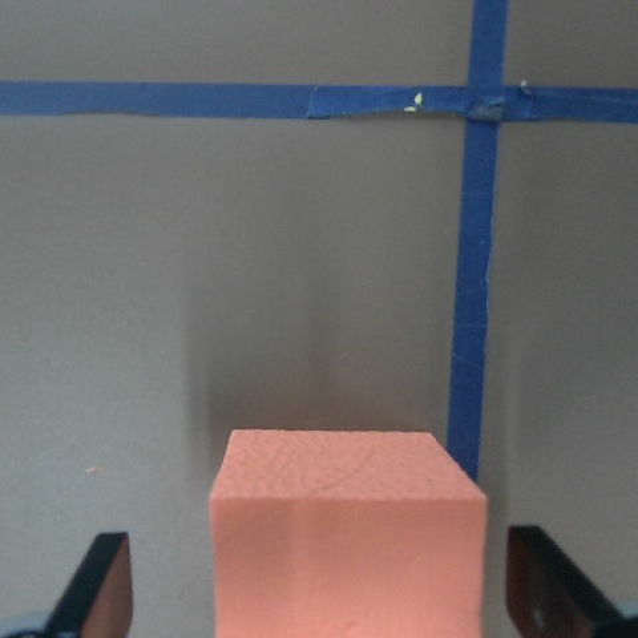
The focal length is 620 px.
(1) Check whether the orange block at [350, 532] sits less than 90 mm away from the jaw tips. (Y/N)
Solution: Y
